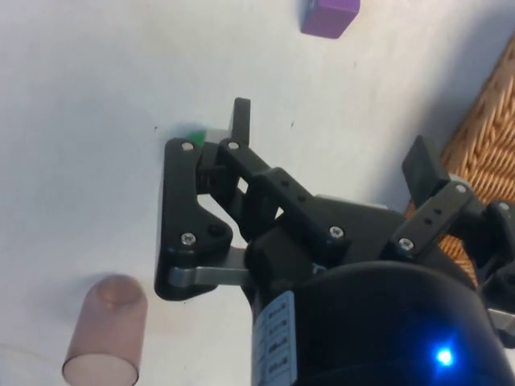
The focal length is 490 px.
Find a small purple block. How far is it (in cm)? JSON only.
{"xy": [327, 16], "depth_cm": 33.2}
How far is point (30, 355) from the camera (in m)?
0.593
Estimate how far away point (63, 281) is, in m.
0.516
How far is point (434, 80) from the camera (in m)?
0.393
